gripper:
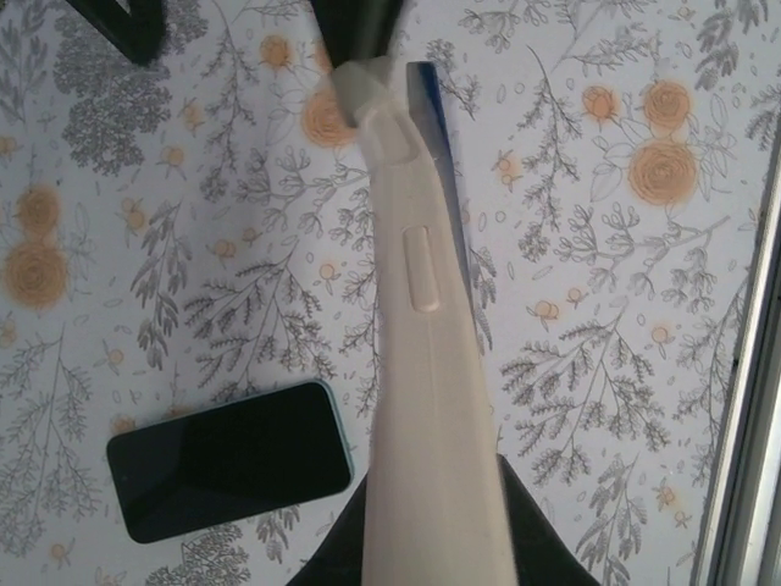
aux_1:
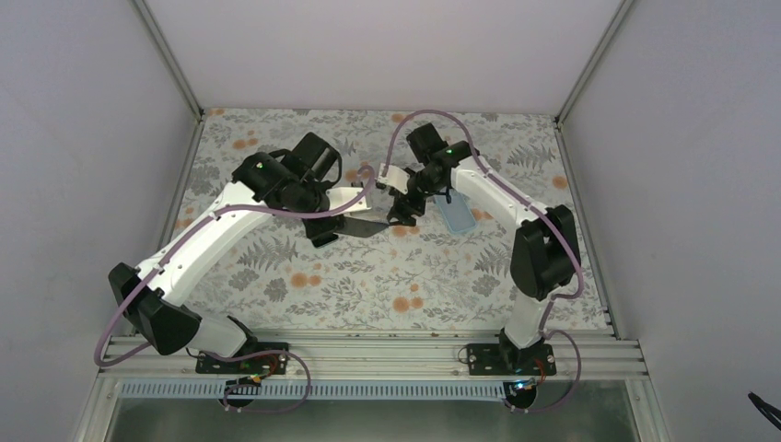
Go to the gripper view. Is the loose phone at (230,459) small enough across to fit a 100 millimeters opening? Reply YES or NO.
YES
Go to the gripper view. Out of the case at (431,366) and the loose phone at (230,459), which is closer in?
case
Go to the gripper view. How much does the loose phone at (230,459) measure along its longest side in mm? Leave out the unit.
146
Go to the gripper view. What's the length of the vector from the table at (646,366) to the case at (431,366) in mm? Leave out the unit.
282
